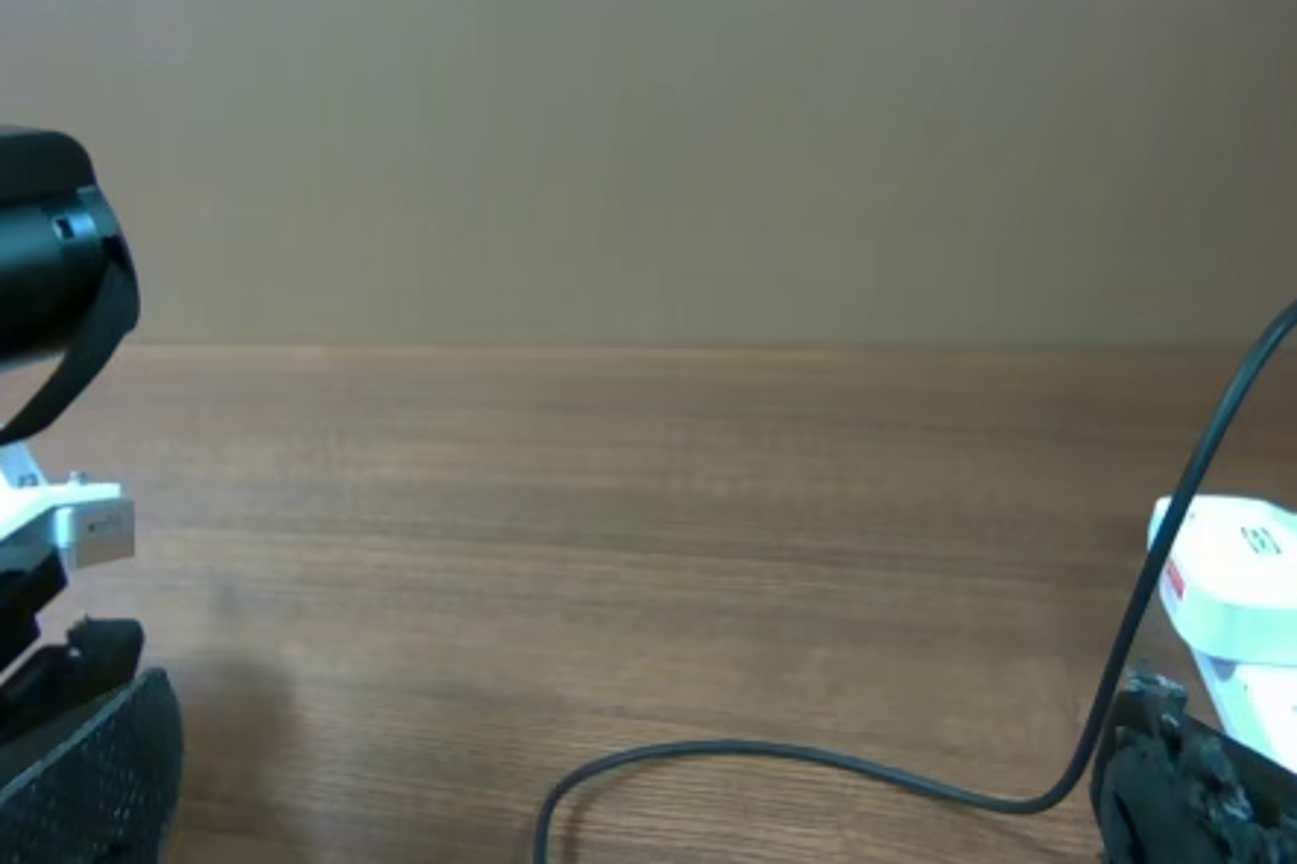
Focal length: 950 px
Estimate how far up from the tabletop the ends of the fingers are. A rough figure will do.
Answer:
185 millimeters
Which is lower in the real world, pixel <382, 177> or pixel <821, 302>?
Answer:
Pixel <821, 302>
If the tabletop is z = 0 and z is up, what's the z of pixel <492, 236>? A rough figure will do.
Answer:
79 millimeters
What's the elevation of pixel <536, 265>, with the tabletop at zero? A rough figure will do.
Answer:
57 millimeters
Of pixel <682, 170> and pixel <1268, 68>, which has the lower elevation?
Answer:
Pixel <682, 170>
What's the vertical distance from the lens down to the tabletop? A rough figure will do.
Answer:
257 millimeters
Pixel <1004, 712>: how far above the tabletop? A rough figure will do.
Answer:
0 millimeters
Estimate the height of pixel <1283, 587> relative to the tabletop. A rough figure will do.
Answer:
54 millimeters
